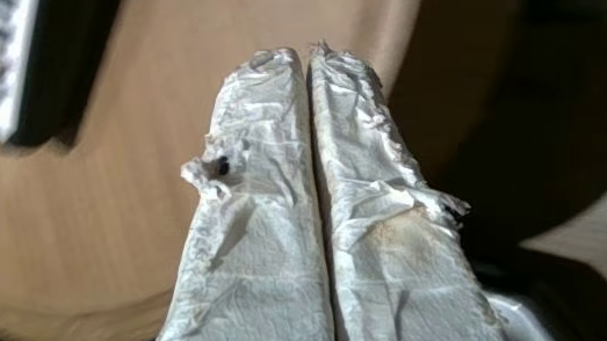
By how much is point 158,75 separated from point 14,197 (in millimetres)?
114

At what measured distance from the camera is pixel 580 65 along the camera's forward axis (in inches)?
32.25

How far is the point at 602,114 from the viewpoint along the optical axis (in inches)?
32.05

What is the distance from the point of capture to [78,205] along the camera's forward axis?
358 mm

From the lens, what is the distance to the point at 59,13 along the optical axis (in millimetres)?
307

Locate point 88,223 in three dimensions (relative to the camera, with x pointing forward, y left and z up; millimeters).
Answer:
(355, 105, -25)

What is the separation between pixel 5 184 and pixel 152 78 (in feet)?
0.374

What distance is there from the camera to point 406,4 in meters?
0.266

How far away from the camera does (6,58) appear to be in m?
0.315

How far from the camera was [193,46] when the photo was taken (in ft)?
1.037

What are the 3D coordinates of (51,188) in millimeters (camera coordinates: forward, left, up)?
(366, 127, -9)

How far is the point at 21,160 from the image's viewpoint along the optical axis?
37.5 cm

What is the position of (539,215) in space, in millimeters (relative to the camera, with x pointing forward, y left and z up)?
(862, -259, -48)

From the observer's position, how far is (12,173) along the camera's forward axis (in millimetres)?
378
